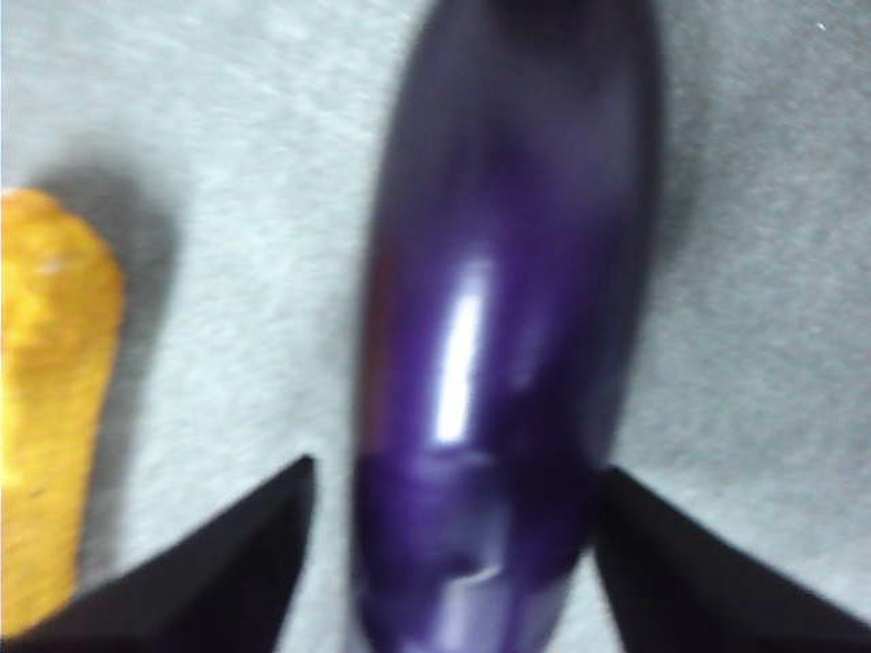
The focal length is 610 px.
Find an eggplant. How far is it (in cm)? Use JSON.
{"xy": [515, 200], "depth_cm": 8.4}
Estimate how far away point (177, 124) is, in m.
0.127
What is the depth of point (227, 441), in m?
0.139
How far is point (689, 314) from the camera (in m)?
0.122
